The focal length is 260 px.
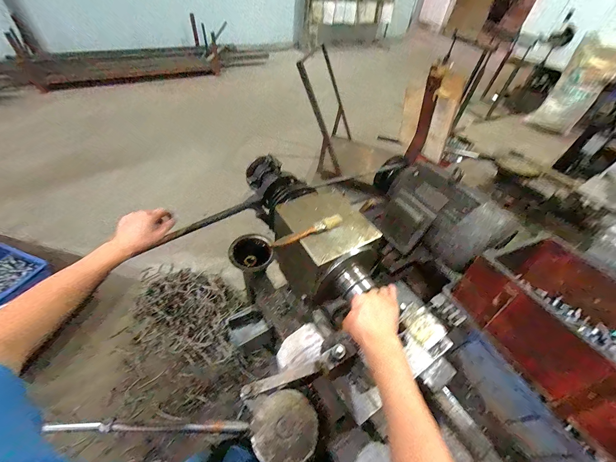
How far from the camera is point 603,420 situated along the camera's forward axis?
41.8 cm

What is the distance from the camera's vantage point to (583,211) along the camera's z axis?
87.1 cm

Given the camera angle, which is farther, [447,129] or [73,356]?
[73,356]

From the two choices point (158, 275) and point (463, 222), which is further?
point (158, 275)

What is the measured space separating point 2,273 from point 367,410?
5.295 ft

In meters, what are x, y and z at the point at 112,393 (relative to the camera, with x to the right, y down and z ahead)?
(-0.844, 0.701, 1.128)

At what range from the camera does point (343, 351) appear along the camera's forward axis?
405 millimetres

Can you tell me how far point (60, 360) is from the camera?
1179 millimetres

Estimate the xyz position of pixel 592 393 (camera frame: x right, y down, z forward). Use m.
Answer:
(0.461, 0.264, 0.424)

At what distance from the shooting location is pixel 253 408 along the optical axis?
0.420 meters

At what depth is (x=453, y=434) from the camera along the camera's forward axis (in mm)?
478

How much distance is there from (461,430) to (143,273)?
1642 millimetres

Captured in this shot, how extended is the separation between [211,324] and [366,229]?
1088mm

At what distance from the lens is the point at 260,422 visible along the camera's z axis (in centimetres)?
40.8

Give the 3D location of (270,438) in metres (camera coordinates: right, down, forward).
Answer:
(-0.057, 0.315, 0.396)

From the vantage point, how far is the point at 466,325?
1.957 feet

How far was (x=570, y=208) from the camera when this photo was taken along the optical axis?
0.912 meters

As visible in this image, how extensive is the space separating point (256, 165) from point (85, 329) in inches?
51.78

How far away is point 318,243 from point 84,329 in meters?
1.480

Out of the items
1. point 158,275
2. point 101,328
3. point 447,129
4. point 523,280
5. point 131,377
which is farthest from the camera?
point 158,275

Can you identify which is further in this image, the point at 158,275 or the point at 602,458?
the point at 158,275

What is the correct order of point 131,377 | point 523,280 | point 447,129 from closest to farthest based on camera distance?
1. point 523,280
2. point 447,129
3. point 131,377

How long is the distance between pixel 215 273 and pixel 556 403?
4.979 ft
